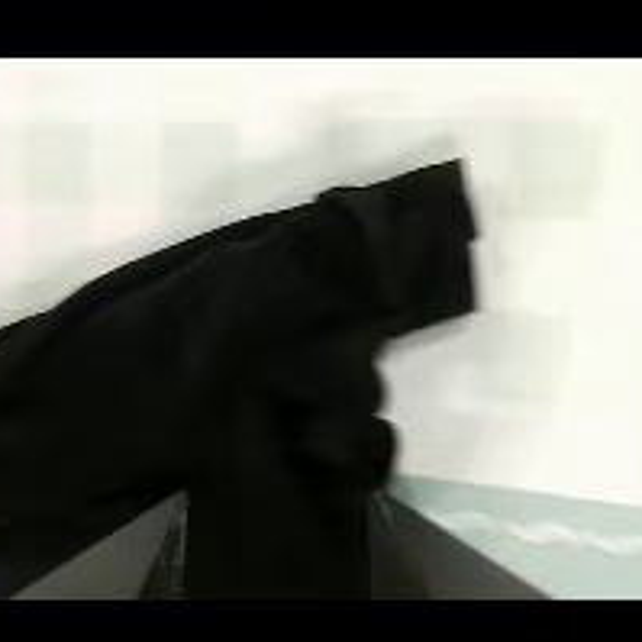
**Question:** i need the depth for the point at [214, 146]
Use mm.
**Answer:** 363 millimeters

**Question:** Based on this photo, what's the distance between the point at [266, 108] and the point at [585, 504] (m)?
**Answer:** 0.236 meters

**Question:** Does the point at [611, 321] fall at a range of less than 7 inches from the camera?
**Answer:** No

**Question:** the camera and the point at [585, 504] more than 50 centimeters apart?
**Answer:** No

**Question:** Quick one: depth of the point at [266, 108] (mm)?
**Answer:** 353 millimeters

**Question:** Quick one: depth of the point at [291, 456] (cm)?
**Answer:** 33.4 centimeters

